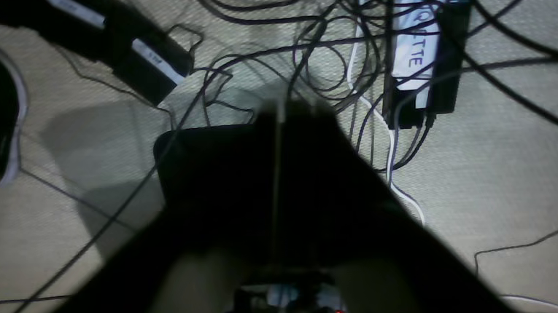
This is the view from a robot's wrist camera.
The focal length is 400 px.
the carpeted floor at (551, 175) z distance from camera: 73.8 cm
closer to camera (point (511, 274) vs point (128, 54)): point (128, 54)
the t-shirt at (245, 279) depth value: not found
